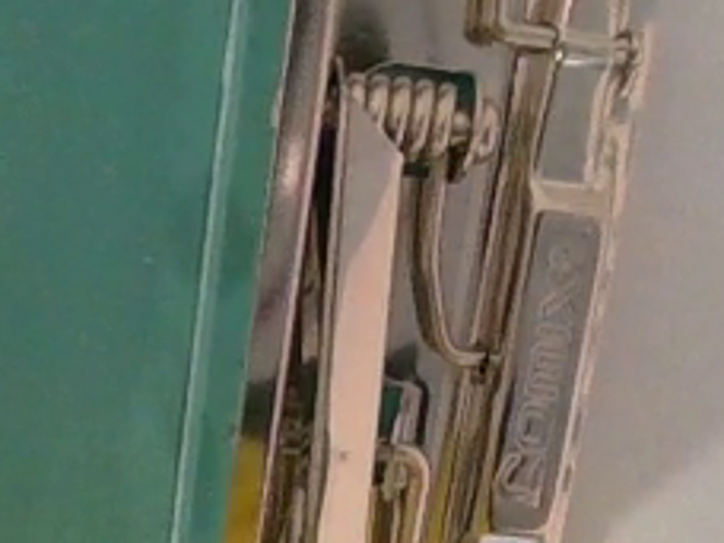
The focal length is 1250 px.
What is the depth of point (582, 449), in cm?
10.0
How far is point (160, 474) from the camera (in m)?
0.089
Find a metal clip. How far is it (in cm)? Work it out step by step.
Position in the image: (462, 84)
Edge pixels: (273, 172), (617, 215)
Apparent size = sqrt((617 - 273)^2 + (215 - 172)^2) = 347 px
True size ≈ 2.4 cm
Distance = focal length * true size / apparent size = 1250 * 2.4 / 347 = 8.6 cm
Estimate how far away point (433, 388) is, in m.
0.086
